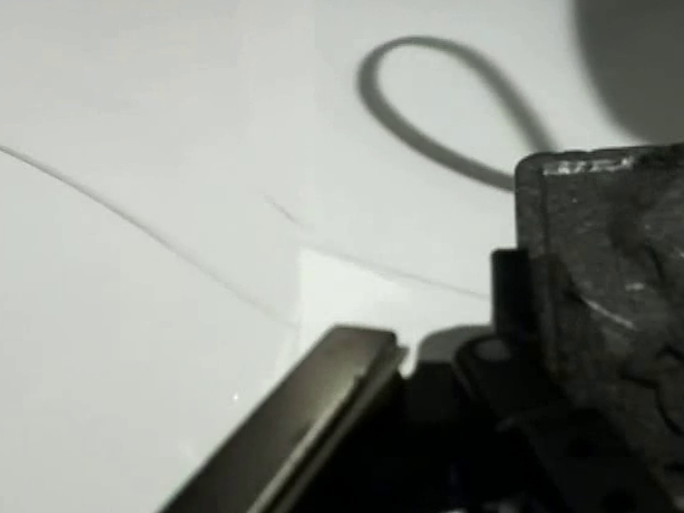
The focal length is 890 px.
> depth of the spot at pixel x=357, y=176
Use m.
~0.300 m
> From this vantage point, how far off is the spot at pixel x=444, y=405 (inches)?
~4.7 in
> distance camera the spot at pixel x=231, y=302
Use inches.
~9.7 in
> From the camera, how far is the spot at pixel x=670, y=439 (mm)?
~129 mm
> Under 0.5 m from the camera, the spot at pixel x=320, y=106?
yes
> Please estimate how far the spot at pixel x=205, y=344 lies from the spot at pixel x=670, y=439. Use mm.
~133 mm
